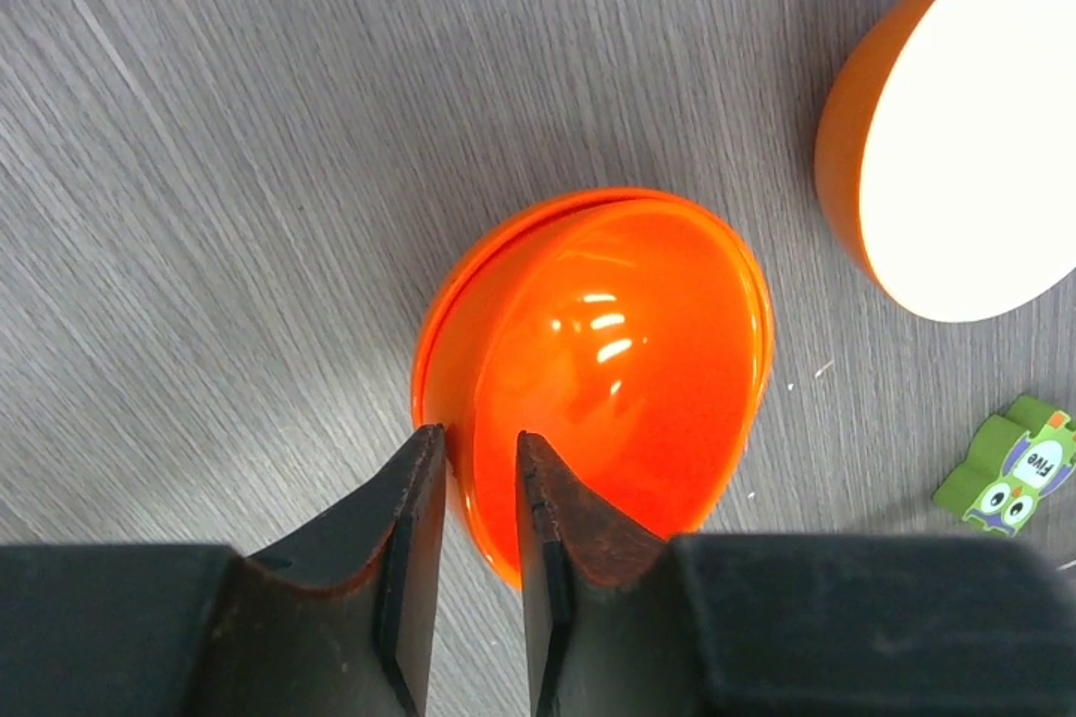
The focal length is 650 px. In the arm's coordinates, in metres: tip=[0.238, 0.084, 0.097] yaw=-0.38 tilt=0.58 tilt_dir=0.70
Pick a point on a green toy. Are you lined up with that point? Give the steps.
Green toy: at (1018, 463)
Spot straight below the gripper: (408, 330)
Offset right in the image ≈ 0.296 m
Offset up in the image ≈ -0.089 m
Image right, in the arm's axes = (cos(yaw), sin(yaw)) = (cos(-0.38), sin(-0.38)) = (0.929, -0.371)
Image up, in the arm's axes = (-sin(yaw), cos(yaw)) = (0.371, 0.929)
Move = offset right × image right + offset up × image up = 0.296 × (0.929, -0.371) + (-0.089) × (0.371, 0.929) = (0.242, -0.192) m
Goal = tip + move = (0.238, 0.084) + (0.242, -0.192) = (0.480, -0.108) m
Distance to move = √(0.242² + (-0.192)²) = 0.309 m
Lined up (within 0.02 m)? 0.309 ≥ 0.02, so no
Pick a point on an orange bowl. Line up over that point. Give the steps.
Orange bowl: at (597, 342)
Spot straight below the gripper: (408, 330)
Offset right in the image ≈ 0.049 m
Offset up in the image ≈ 0.006 m
Image right, in the arm's axes = (cos(yaw), sin(yaw)) = (cos(-0.38), sin(-0.38)) = (0.929, -0.371)
Image up, in the arm's axes = (-sin(yaw), cos(yaw)) = (0.371, 0.929)
Move = offset right × image right + offset up × image up = 0.049 × (0.929, -0.371) + 0.006 × (0.371, 0.929) = (0.048, -0.013) m
Goal = tip + move = (0.238, 0.084) + (0.048, -0.013) = (0.286, 0.071) m
Distance to move = √(0.048² + (-0.013)²) = 0.050 m
Lined up before the move (within 0.02 m)? 0.050 ≥ 0.02, so no
